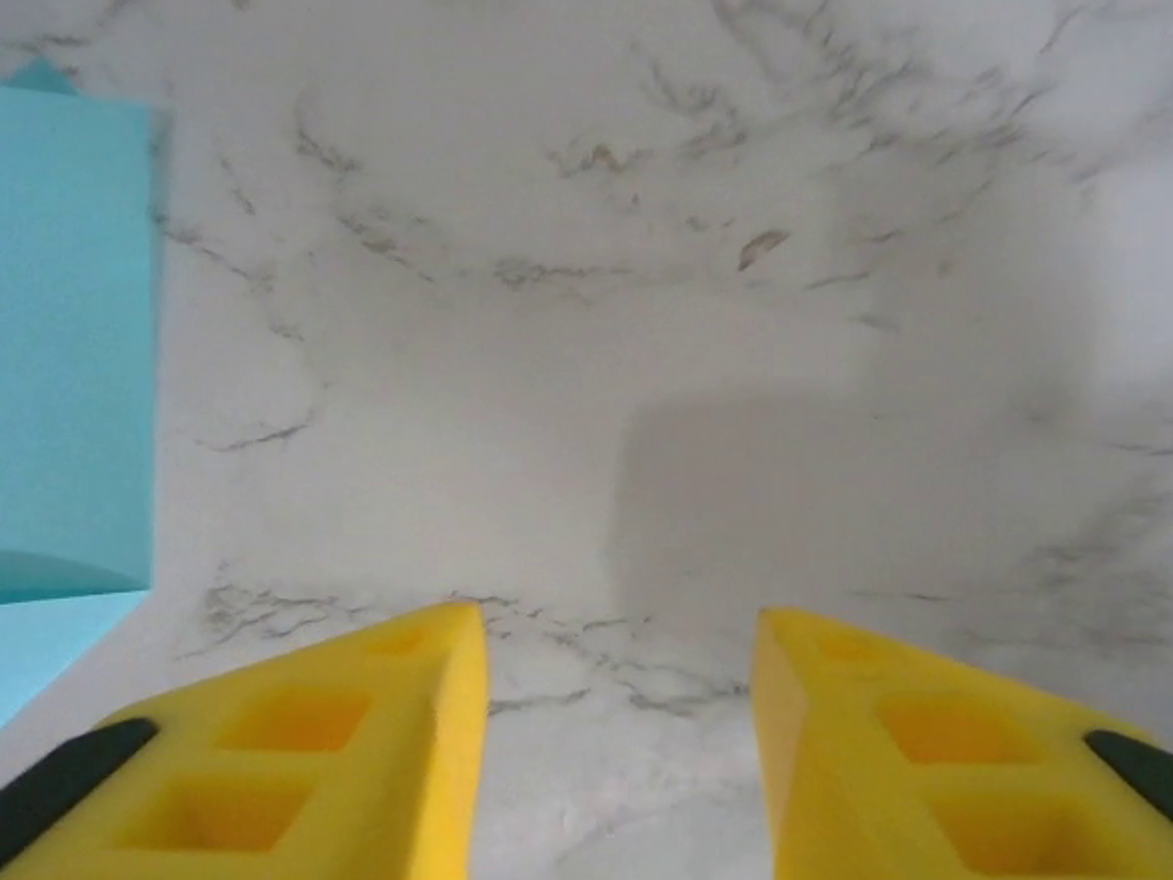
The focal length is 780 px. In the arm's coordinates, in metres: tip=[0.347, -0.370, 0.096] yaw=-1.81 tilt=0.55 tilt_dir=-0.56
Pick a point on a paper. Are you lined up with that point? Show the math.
Paper: pixel (66, 248)
Going straight down, the gripper lands at: (549, 534)
Gap right in the image: about -0.102 m
Gap up in the image: about 0.062 m
Image right, in the arm's axes = (cos(yaw), sin(yaw)) = (cos(-1.81), sin(-1.81)) = (-0.237, -0.972)
Image up, in the arm's axes = (-sin(yaw), cos(yaw)) = (0.972, -0.237)
Move = gap right * image right + gap up * image up = -0.102 * (-0.237, -0.972) + 0.062 * (0.972, -0.237) = (0.084, 0.084) m
New position = tip + move = (0.347, -0.370) + (0.084, 0.084) = (0.431, -0.286) m
Length of the move = sqrt(0.084^2 + 0.084^2) = 0.119 m
Lined up (within 0.02 m)? 0.119 >= 0.02, so no
